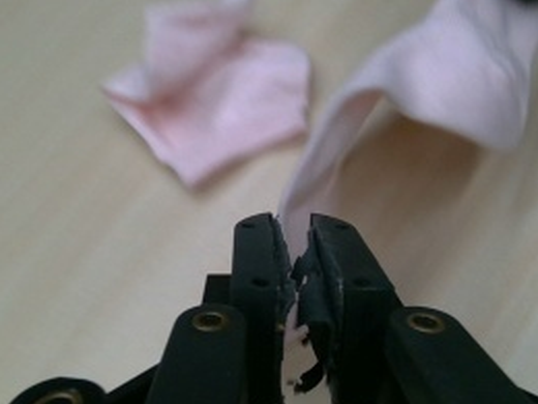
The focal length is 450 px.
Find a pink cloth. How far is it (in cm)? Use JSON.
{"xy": [212, 100], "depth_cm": 21.7}
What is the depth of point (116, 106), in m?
0.233
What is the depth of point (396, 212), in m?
0.181
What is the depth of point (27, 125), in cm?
26.2
